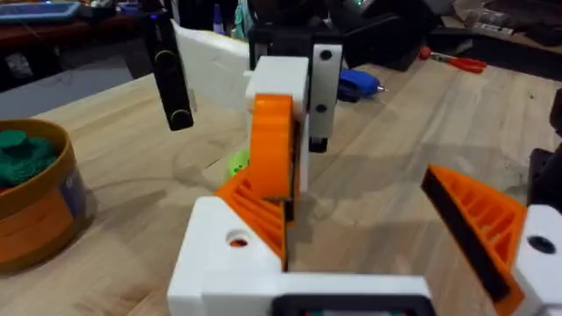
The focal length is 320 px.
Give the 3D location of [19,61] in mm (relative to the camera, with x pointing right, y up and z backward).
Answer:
(-1051, 403, -1298)

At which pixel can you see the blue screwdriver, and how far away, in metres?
[359,85], 0.620 metres

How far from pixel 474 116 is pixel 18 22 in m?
1.517

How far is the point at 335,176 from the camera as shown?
448 mm

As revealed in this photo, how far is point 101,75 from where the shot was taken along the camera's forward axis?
1427mm

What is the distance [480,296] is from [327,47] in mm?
289

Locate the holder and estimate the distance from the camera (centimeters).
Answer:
(37, 217), 28.6 centimeters

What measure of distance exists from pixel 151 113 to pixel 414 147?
1.468 feet

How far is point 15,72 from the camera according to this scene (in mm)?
1312

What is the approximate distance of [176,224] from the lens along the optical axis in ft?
1.199

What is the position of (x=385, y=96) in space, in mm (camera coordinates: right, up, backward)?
(220, 134, -661)

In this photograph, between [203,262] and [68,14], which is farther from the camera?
[68,14]

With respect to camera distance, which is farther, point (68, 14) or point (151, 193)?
point (68, 14)

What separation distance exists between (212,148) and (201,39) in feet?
0.763

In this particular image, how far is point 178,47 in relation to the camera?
29.5 centimetres

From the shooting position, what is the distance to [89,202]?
0.386m

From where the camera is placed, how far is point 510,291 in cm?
10.6

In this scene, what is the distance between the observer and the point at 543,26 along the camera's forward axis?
1667 mm
